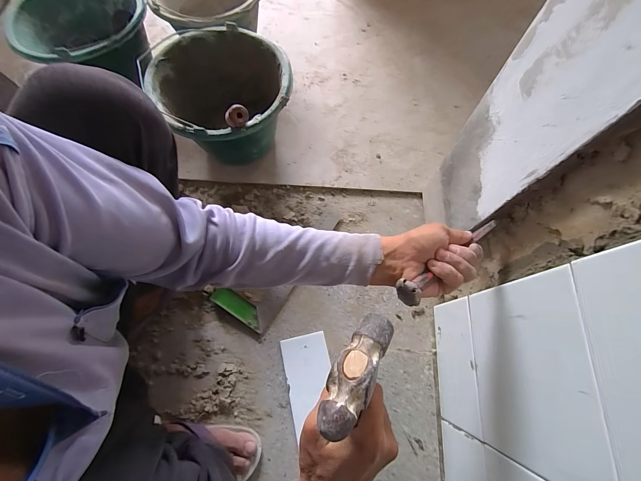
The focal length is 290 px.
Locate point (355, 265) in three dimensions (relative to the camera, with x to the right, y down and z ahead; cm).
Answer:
(3.9, 2.8, 32.3)

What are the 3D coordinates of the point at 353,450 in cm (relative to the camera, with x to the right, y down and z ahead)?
(2.8, 17.8, 24.6)

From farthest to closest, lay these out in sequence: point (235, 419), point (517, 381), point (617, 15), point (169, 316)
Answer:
point (169, 316)
point (235, 419)
point (517, 381)
point (617, 15)

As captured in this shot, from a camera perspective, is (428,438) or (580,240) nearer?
(580,240)

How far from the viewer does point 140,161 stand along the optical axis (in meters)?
0.290

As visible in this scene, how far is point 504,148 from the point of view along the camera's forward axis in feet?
1.199

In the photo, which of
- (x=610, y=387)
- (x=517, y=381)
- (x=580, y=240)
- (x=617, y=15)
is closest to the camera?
(x=617, y=15)

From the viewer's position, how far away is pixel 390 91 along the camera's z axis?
76.1 cm

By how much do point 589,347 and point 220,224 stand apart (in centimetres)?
53.3

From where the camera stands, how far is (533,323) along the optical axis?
0.463 m

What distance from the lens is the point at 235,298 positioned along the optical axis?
0.583m

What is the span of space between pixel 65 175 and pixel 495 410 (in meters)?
0.615

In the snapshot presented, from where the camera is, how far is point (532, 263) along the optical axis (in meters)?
0.340

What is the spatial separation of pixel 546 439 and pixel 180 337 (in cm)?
62.6

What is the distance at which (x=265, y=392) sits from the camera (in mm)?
538

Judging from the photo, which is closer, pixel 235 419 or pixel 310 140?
pixel 235 419

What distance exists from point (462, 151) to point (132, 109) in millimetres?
460

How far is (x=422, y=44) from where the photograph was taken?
2.720ft

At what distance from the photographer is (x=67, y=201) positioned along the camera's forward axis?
20.0 centimetres

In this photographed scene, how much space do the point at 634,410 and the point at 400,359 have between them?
30.8cm

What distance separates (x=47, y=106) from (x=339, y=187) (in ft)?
1.651

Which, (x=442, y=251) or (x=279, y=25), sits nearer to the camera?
(x=442, y=251)

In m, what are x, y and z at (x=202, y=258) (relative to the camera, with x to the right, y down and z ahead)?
(-0.131, 0.020, 0.325)
